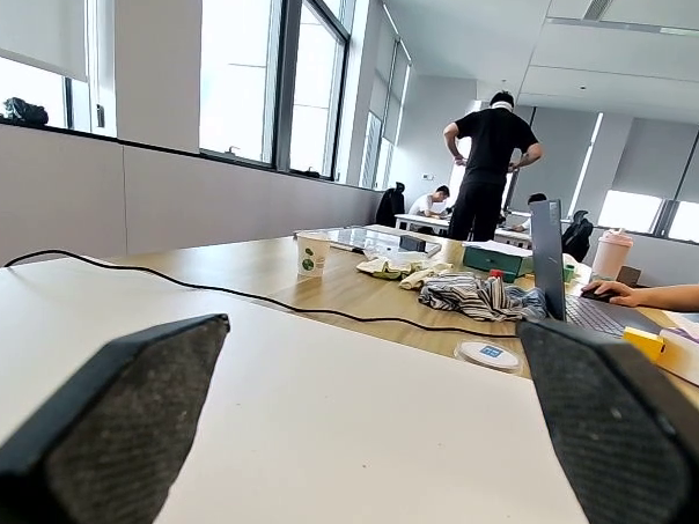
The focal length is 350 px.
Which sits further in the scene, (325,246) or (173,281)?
(325,246)

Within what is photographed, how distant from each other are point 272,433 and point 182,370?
0.693 ft

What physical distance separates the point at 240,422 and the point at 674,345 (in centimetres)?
62.1

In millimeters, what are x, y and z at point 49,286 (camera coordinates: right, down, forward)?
(-378, 32, 458)

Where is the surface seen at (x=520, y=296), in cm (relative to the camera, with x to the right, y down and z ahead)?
(35.2, 7.2, 70.5)

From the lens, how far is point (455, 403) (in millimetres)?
319

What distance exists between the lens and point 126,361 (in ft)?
0.20

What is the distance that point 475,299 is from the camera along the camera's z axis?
643 mm

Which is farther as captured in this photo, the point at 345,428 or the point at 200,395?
the point at 345,428

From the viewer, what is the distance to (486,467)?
243 mm

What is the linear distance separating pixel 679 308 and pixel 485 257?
19.94 inches

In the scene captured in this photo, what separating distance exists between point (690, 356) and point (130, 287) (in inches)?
31.51

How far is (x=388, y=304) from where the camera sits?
0.62m

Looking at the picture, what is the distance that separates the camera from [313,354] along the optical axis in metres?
0.38

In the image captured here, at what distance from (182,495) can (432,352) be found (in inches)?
12.91

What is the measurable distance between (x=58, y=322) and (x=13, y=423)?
0.17m

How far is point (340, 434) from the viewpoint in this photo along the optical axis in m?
0.26

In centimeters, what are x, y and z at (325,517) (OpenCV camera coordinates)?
(-1.4, 14.8, 19.2)

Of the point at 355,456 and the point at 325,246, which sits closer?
the point at 355,456

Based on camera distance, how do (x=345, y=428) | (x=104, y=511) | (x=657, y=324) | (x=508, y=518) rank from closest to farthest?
(x=104, y=511) → (x=508, y=518) → (x=345, y=428) → (x=657, y=324)

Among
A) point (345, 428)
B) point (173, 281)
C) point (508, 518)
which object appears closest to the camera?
point (508, 518)

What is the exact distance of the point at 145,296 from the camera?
0.47 m

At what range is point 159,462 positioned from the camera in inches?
2.50
